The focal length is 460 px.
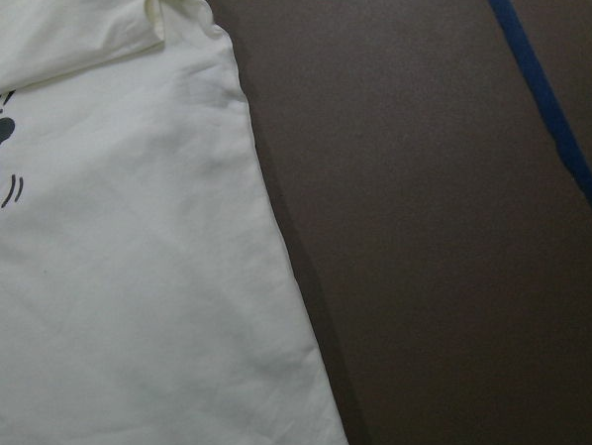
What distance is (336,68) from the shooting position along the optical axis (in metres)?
0.261

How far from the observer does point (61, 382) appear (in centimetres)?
25.4

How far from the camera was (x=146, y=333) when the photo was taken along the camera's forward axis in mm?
250

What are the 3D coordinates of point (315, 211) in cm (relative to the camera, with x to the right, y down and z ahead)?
(1.0, -0.6, 24.5)

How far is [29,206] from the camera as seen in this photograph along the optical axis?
0.933 ft

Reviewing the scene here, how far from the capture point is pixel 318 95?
10.21 inches

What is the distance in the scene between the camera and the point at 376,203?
23.8 centimetres

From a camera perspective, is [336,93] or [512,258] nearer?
[512,258]

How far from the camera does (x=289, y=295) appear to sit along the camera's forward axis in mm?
233

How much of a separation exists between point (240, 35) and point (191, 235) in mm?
126

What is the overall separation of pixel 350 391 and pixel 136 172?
0.173 meters

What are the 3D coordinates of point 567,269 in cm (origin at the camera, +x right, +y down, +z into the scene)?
(12.6, 2.2, 21.0)

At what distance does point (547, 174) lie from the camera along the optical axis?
221 mm

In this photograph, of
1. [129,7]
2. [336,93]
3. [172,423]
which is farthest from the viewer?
[129,7]

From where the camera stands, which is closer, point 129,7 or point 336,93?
point 336,93

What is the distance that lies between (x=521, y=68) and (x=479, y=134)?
0.135 feet

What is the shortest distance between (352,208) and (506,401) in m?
0.115

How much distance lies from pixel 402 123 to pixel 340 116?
0.034 meters

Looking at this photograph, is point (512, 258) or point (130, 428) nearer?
point (512, 258)

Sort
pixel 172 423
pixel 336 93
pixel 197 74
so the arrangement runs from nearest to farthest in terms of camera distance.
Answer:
pixel 172 423, pixel 336 93, pixel 197 74

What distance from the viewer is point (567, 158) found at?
0.221 m

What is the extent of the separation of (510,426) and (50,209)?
0.275m

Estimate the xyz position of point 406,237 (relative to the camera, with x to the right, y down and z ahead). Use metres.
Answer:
(0.056, 0.008, 0.231)
